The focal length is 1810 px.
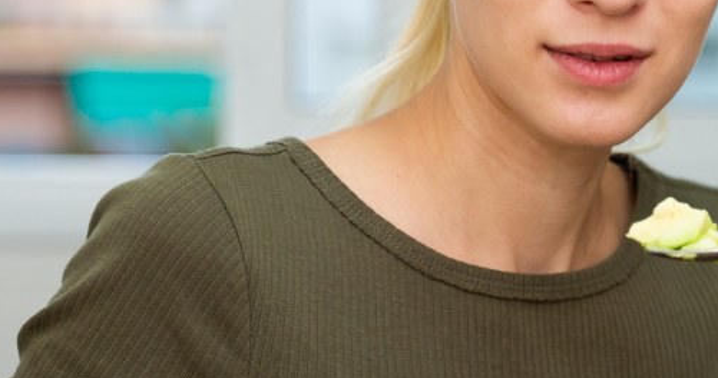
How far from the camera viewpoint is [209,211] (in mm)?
1207

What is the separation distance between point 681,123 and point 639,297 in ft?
3.98

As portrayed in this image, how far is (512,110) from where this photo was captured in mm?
1226

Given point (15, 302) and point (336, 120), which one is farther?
point (15, 302)

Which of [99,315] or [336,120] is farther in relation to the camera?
[336,120]

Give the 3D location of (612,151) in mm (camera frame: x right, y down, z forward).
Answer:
(209, -31, 1485)

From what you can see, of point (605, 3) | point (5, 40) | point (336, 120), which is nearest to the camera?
point (605, 3)

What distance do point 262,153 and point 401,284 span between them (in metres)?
0.14

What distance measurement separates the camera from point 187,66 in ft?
18.2

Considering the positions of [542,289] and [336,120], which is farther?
[336,120]

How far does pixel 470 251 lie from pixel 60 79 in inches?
191

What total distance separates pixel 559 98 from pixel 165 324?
287 millimetres

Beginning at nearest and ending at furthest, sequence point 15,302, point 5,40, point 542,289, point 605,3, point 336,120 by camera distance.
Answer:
point 605,3, point 542,289, point 336,120, point 15,302, point 5,40

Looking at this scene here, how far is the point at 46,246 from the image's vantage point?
95.2 inches

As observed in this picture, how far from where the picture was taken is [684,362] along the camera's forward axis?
1.35 m

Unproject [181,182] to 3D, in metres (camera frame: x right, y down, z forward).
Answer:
(-0.12, 0.00, 1.22)

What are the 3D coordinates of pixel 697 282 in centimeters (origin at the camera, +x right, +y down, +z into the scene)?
(26, 7, 140)

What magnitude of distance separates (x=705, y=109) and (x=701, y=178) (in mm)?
117

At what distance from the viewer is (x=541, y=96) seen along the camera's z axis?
1.15m

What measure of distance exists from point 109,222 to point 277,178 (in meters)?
0.14

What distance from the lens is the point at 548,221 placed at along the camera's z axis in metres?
1.32

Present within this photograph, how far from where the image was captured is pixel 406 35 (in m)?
1.45

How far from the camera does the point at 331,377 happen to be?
1204mm
